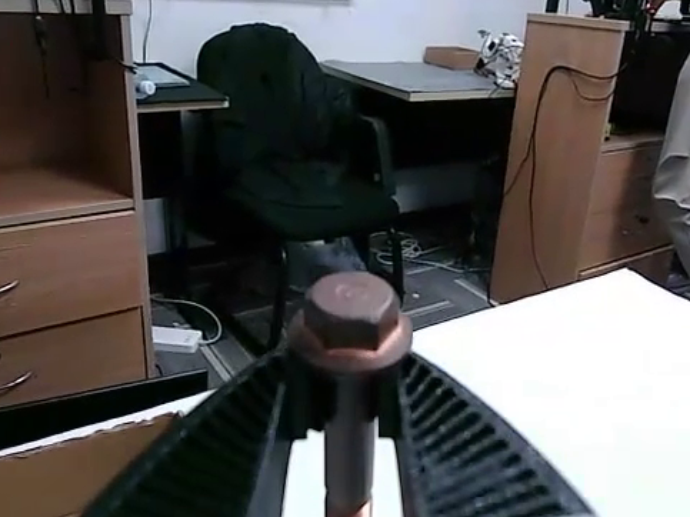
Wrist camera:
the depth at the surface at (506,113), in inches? about 91.8in
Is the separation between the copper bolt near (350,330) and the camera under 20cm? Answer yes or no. yes
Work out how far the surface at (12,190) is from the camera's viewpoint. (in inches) about 44.5in
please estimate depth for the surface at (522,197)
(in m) about 1.992m
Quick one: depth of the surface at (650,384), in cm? about 51.6cm
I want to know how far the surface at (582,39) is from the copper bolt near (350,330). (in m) about 1.801m
